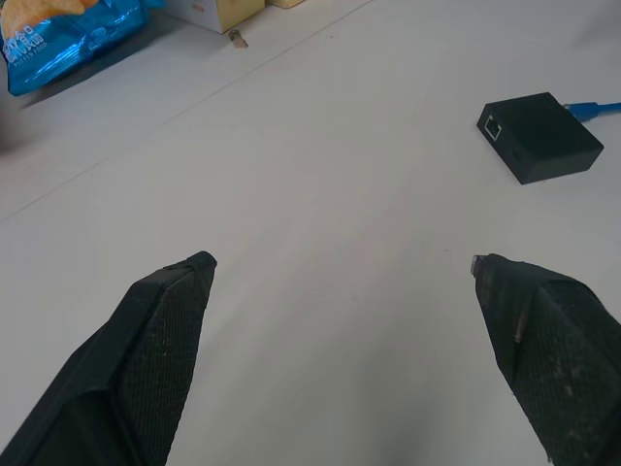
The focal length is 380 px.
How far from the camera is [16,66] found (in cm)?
27.5

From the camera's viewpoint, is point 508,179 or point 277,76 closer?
point 508,179

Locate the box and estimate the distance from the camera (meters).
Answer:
(540, 135), 0.216 meters

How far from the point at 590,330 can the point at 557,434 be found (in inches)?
0.81

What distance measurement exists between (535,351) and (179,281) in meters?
0.072

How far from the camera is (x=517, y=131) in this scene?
219 millimetres

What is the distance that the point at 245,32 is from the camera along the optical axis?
1.123 feet

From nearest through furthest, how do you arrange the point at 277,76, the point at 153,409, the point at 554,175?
the point at 153,409
the point at 554,175
the point at 277,76

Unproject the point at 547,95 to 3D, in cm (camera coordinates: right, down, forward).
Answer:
(14.8, -8.7, 23.7)

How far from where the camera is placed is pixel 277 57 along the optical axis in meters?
0.317

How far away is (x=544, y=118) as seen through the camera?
0.736 feet

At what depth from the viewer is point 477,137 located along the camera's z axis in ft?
0.799

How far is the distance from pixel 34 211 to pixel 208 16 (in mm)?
225

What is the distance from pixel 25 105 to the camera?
0.294 metres

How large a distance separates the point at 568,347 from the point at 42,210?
262 mm

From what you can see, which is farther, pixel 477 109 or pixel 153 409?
pixel 477 109

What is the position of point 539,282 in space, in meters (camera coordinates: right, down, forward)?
(0.044, 0.009, 0.073)

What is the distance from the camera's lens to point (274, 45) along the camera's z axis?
1.075 feet
